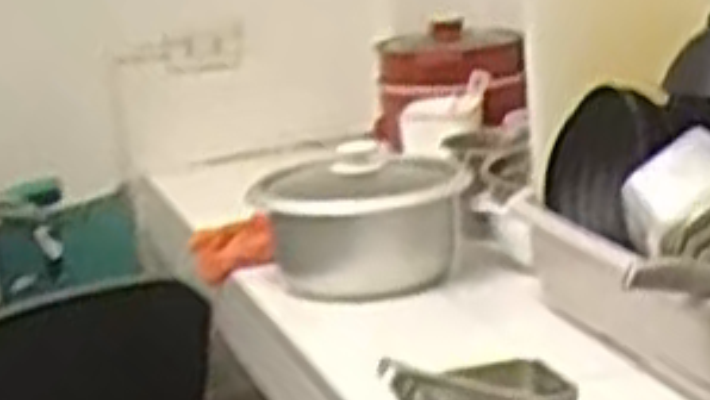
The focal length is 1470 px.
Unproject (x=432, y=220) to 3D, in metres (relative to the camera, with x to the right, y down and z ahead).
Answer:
(0.084, 0.022, 1.593)

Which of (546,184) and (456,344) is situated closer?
(546,184)

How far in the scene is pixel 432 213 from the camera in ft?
5.219

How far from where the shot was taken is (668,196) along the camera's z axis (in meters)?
1.175

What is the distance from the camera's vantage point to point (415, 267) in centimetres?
160.8

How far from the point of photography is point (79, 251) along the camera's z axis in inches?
74.72

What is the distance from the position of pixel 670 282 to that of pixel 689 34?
1.355ft

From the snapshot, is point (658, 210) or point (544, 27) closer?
point (658, 210)

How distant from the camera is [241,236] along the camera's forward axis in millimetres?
1658

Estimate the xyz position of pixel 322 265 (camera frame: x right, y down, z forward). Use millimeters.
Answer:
(-34, 69, 1541)

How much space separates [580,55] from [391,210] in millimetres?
266

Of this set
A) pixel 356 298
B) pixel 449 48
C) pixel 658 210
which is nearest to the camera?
pixel 658 210

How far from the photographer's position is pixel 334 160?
1.524 metres

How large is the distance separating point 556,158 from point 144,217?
0.767 meters

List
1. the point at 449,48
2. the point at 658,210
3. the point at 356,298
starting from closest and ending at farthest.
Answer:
the point at 658,210, the point at 356,298, the point at 449,48

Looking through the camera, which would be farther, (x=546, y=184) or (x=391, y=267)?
(x=391, y=267)

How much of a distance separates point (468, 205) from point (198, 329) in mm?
431

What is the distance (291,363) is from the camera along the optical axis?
4.888ft

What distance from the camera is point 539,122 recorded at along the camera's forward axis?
1.450 m

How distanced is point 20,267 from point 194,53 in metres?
0.425

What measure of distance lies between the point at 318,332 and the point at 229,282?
12.1 centimetres

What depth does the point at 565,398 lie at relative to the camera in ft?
3.689

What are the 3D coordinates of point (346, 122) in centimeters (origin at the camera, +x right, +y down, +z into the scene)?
(-1.4, -13.0, 247.4)
